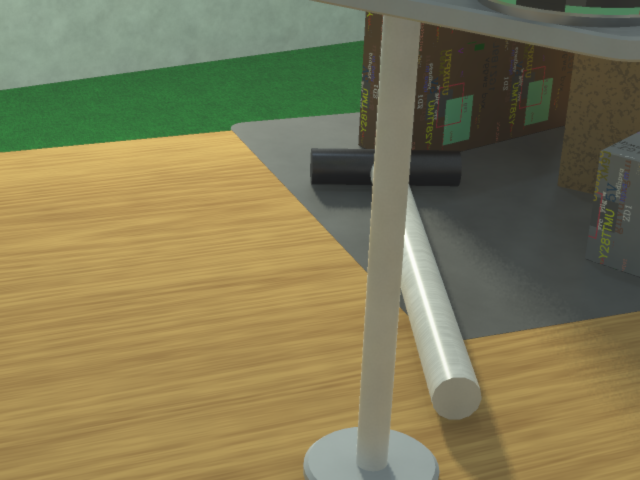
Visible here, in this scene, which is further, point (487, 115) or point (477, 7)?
point (487, 115)

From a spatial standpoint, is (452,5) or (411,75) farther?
(411,75)

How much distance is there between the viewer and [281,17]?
388.1 cm

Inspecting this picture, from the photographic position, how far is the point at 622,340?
677 millimetres

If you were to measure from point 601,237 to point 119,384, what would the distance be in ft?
1.086

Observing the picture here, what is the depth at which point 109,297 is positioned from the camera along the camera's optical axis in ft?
2.298

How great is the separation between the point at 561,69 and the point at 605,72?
153mm

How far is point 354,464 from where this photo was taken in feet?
1.777

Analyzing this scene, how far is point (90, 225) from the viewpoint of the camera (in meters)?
0.795

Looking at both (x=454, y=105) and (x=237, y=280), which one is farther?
(x=454, y=105)

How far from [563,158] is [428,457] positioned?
1.298 ft

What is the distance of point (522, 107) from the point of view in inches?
38.72

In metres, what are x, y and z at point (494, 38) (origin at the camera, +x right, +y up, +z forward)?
(0.138, 0.159, 0.933)

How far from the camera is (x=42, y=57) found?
3.464m

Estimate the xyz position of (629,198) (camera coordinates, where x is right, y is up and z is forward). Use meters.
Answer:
(0.194, 0.026, 0.741)

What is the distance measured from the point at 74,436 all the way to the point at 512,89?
532 mm

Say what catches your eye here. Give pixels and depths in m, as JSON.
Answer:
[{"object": "hammer", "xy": [418, 273], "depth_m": 0.689}]

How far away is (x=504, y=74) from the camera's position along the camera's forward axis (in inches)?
37.61
